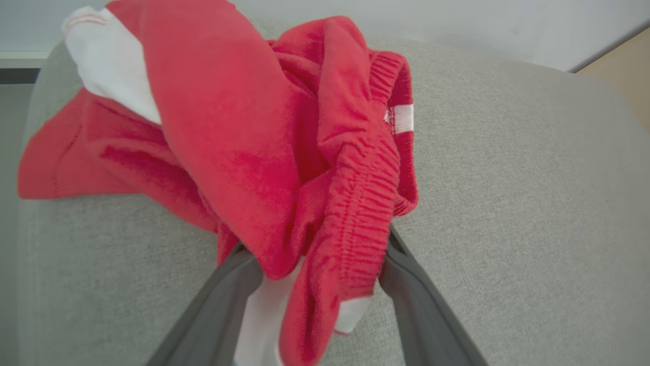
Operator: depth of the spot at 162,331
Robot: 12.3 cm
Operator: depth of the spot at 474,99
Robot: 23.3 cm
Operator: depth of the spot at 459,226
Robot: 17.5 cm
